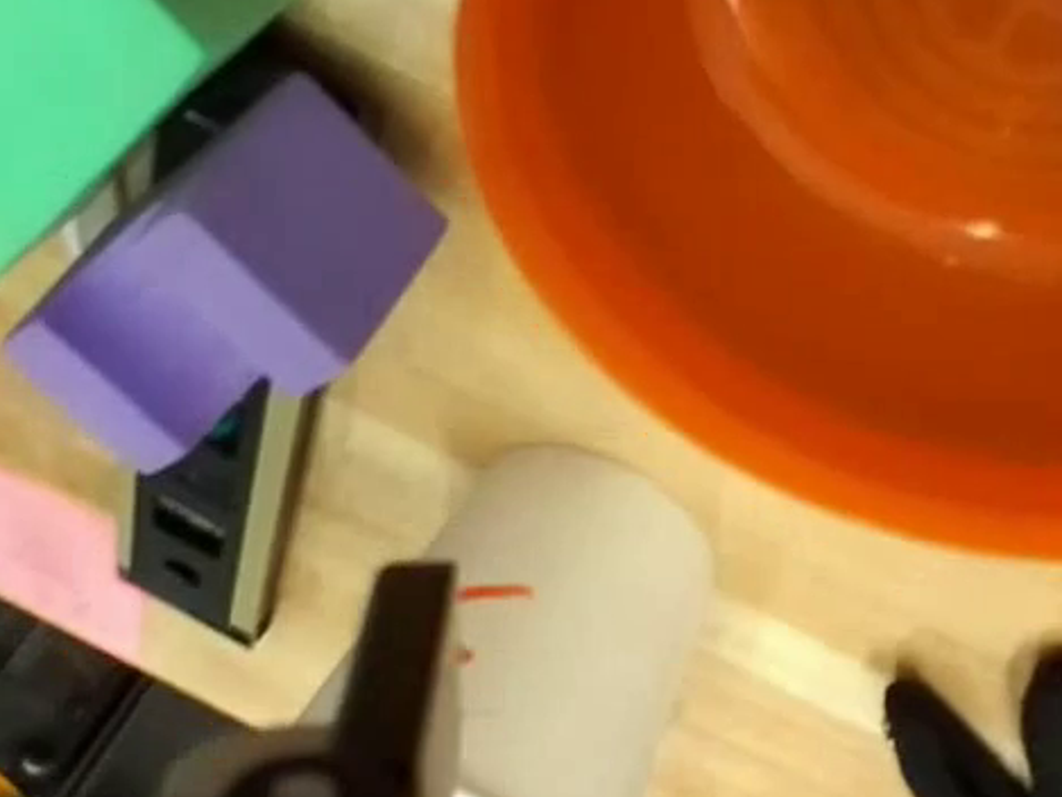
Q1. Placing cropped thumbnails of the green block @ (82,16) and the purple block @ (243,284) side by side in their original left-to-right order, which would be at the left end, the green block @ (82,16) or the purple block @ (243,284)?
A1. the green block

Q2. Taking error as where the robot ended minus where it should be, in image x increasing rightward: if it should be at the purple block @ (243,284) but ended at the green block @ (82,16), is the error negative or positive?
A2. negative

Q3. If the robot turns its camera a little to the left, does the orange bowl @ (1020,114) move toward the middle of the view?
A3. no

